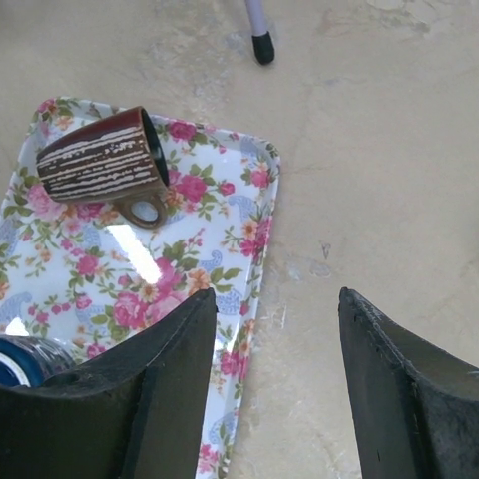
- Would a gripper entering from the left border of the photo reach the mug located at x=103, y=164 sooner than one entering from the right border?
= yes
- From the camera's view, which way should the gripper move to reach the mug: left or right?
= left
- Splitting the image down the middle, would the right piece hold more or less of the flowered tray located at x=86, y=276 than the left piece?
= less
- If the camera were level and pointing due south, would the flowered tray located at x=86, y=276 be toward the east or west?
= east
